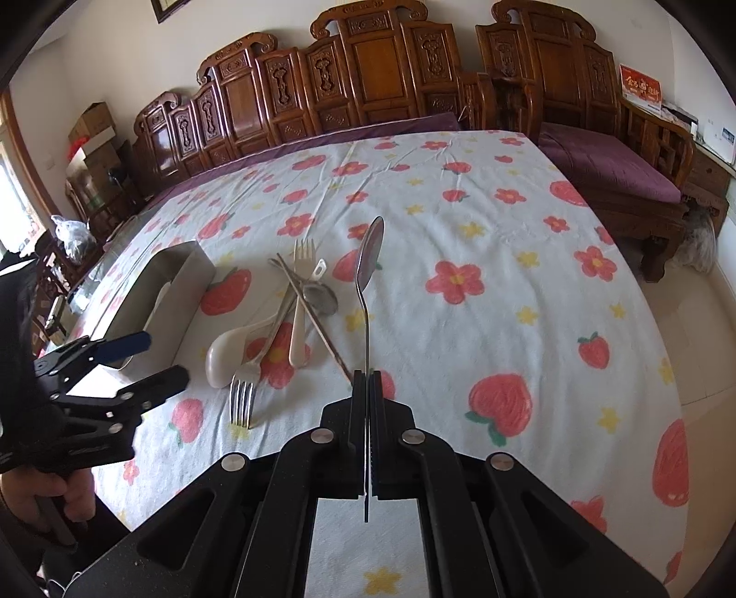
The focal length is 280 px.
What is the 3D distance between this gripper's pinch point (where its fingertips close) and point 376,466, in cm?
5.9

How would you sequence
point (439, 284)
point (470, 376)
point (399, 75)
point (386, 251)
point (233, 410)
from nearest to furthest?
point (470, 376) → point (233, 410) → point (439, 284) → point (386, 251) → point (399, 75)

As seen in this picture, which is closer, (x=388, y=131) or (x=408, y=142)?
(x=408, y=142)

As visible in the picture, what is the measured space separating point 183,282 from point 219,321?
0.243ft

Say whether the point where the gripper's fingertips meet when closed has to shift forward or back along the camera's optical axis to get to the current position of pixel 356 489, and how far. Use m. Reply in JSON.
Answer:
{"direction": "back", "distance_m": 0.063}

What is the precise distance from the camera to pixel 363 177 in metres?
0.444

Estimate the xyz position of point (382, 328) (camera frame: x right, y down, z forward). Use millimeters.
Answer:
(13, 16, 245)

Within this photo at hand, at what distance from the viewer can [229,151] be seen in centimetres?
124.2

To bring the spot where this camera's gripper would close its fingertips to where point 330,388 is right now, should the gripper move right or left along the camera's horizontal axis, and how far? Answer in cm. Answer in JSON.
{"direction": "left", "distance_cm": 2.9}

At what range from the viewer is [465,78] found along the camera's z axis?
2.229 ft

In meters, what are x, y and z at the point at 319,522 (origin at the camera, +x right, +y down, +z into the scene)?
(-0.032, 0.146, 0.153)

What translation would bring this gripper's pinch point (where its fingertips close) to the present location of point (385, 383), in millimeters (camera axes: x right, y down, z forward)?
(14, 20, 83)

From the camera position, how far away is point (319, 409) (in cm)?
21.0

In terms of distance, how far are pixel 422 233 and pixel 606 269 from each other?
0.729ft

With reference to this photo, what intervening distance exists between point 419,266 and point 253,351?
0.608ft

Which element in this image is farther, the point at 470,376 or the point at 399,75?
the point at 399,75

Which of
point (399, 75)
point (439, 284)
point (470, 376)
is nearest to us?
point (470, 376)

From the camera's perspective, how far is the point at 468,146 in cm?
46.4

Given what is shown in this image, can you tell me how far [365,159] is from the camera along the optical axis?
1.629 feet

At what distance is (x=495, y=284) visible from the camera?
0.247 m

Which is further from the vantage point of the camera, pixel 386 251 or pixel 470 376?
pixel 386 251

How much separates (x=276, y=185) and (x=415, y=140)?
1.014ft

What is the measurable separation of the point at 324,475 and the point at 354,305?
0.206 metres

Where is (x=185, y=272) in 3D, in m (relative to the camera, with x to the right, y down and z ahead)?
(-0.227, -0.047, 0.301)

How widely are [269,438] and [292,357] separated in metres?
0.072

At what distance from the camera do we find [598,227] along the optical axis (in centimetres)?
26.5

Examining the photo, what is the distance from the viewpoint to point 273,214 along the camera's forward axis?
43.0 cm
